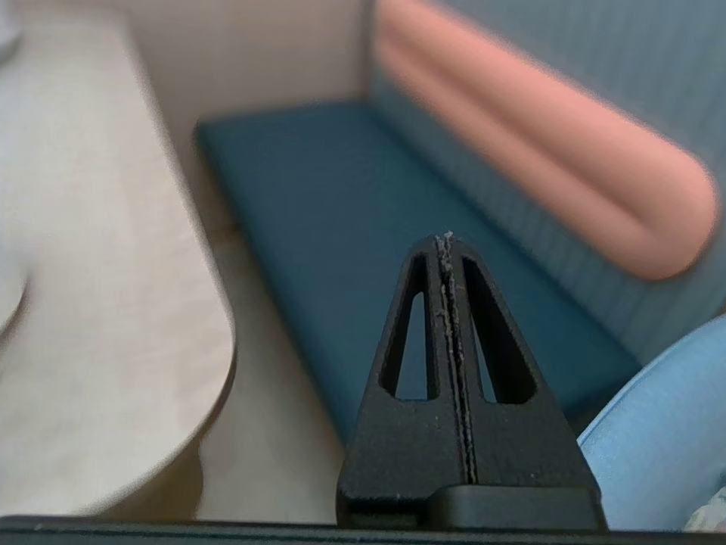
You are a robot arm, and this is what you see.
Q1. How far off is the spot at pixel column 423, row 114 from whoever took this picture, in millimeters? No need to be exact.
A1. 1235 millimetres, roughly.

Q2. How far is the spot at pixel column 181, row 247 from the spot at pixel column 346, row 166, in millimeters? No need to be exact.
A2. roughly 741 millimetres

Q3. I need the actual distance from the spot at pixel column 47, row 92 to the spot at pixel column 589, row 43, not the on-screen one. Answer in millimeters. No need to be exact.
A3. Looks like 915 millimetres.

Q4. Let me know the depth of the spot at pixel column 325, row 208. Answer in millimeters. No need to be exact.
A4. Roughly 1151 millimetres.

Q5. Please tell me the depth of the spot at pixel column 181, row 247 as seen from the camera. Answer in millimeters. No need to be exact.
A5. The camera is 598 millimetres from the spot at pixel column 181, row 247.

